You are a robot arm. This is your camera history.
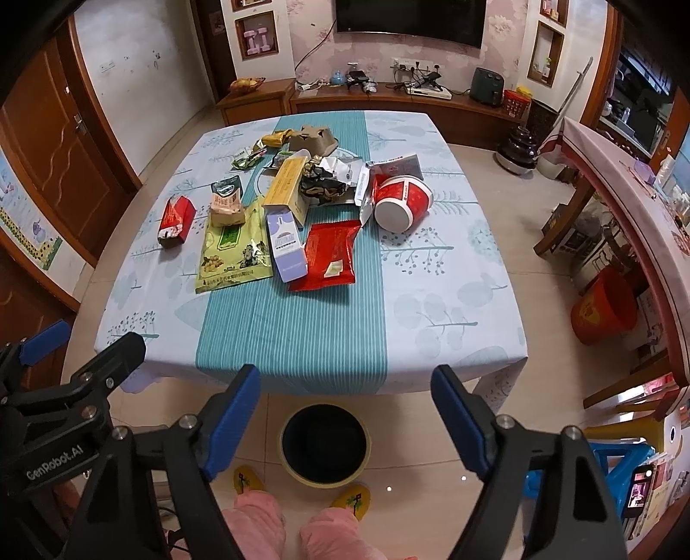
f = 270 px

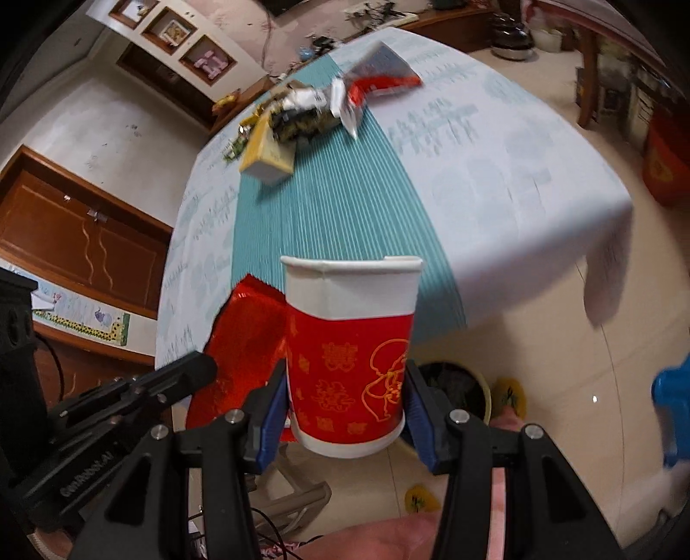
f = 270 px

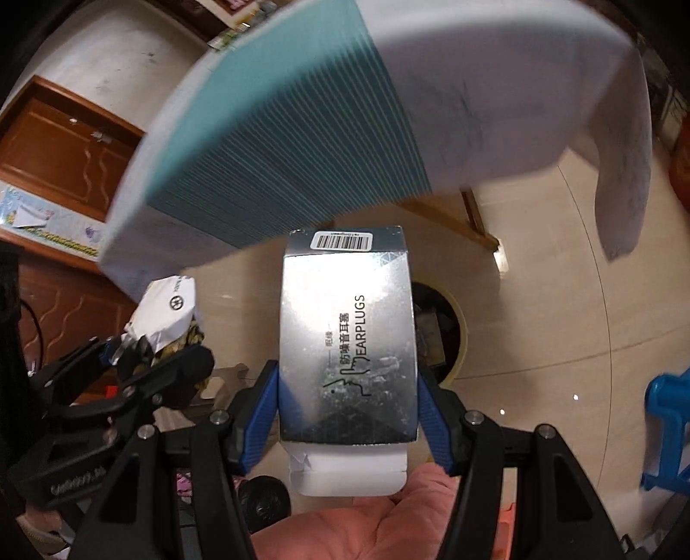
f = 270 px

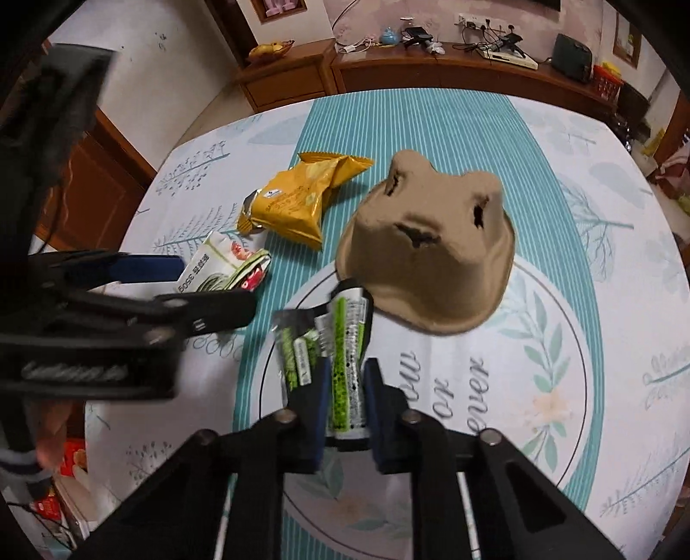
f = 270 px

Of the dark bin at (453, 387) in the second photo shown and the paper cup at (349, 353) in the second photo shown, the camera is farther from the dark bin.
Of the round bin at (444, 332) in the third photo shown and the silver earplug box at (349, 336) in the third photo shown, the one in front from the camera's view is the silver earplug box.
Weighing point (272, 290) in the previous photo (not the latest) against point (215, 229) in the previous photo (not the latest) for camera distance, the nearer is point (215, 229) in the previous photo (not the latest).
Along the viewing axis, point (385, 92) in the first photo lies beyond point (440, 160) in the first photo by 94.6 cm.
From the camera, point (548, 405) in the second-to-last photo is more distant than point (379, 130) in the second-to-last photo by 33.7 cm.
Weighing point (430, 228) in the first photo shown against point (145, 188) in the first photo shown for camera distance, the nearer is point (430, 228) in the first photo shown.
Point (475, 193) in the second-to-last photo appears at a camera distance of 66.9 cm.
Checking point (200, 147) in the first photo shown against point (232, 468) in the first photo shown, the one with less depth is point (200, 147) in the first photo shown.
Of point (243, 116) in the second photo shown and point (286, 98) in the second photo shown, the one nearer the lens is point (286, 98) in the second photo shown.
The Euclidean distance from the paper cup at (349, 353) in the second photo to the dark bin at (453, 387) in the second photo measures 66.7 cm.
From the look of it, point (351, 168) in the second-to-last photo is 16.4 cm from the camera.
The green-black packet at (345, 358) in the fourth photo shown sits 11.3 cm from the camera.
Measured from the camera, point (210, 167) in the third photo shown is 14.9 cm away.
